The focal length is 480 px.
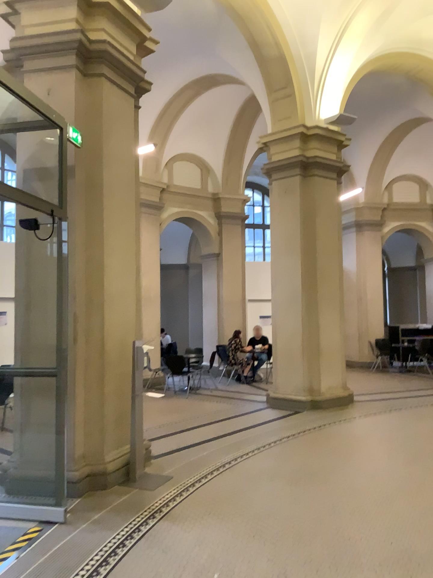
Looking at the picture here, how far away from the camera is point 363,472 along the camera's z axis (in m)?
4.67

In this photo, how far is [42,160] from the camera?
14.9 ft

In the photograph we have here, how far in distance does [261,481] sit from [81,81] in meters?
4.15

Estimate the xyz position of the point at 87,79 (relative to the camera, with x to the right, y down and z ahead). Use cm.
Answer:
(-126, -203, 470)

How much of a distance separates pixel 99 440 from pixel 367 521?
2485 mm

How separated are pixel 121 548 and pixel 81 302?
2.19m

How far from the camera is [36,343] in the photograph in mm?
4496

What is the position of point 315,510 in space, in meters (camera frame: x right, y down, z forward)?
(0.78, 1.78, 3.84)

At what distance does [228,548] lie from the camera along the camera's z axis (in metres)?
3.26

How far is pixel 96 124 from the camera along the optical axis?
484 centimetres

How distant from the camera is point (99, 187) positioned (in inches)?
190

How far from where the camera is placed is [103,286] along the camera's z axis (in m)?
4.79

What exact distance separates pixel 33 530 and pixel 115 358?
1677 mm

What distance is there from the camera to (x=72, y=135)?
4.46 meters

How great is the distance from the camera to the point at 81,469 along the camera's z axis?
14.4ft

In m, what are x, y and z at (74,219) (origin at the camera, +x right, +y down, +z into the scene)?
(-1.35, -0.64, 4.54)

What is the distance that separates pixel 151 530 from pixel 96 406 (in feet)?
4.74
